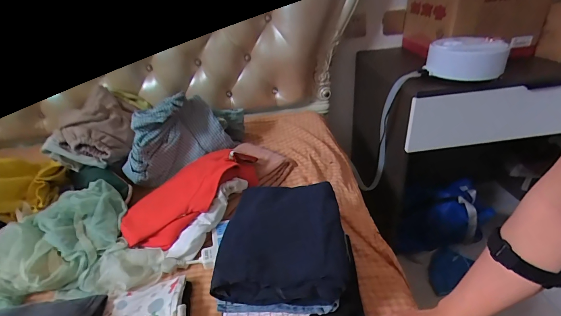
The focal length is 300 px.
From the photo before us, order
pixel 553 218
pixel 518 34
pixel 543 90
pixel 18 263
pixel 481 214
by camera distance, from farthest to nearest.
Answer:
pixel 481 214, pixel 518 34, pixel 543 90, pixel 18 263, pixel 553 218

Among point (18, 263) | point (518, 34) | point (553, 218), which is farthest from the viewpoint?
point (518, 34)

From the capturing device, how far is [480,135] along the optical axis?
0.96 metres

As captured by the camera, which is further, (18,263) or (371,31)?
(371,31)

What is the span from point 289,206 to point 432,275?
98.9 centimetres

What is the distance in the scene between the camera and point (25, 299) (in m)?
0.62

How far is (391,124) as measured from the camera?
1.03 m

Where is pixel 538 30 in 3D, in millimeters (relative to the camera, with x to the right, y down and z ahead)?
(856, -421, 1002)

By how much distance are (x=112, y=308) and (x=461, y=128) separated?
102.8cm

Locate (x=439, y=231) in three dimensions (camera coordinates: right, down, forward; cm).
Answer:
(64.6, 29.8, 122.5)

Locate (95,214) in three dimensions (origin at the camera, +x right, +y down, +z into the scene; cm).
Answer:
(-44.3, 13.5, 72.4)

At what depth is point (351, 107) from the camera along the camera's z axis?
1499mm

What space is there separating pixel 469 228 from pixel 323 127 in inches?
29.42

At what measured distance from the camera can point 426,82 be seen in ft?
3.03

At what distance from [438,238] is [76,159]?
1.32m

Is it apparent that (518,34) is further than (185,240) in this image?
Yes

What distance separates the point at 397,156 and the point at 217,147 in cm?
61.0

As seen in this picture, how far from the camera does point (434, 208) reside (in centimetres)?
122.6

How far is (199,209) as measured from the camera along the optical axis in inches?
27.89

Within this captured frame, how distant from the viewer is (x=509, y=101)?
2.984 feet

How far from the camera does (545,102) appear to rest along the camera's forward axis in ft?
3.01

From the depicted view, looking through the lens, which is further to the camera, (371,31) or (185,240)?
(371,31)

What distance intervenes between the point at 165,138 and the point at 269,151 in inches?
12.46
